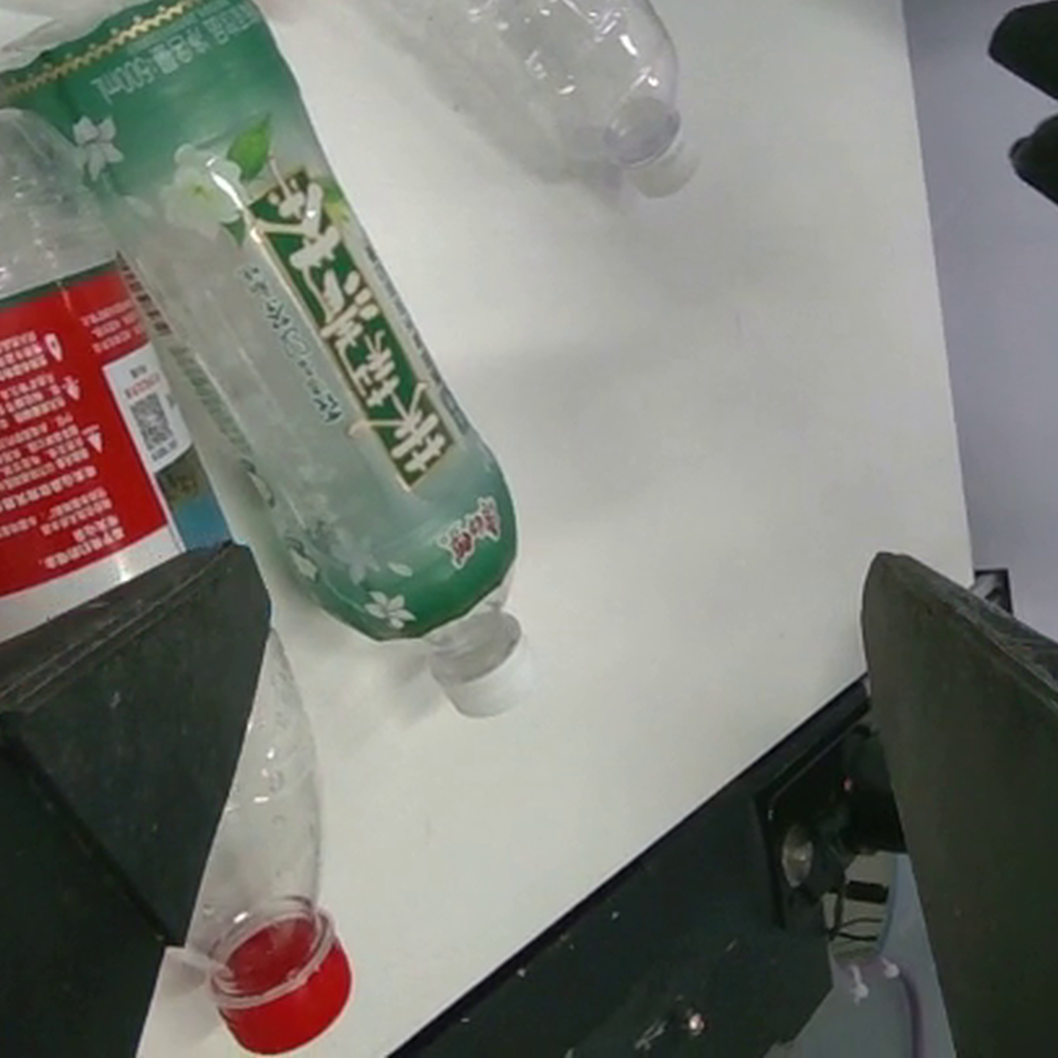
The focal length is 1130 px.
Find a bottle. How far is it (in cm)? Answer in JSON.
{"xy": [282, 327], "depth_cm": 27.3}
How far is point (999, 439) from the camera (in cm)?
85.0
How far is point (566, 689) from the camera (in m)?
0.438
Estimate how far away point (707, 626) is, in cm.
52.5
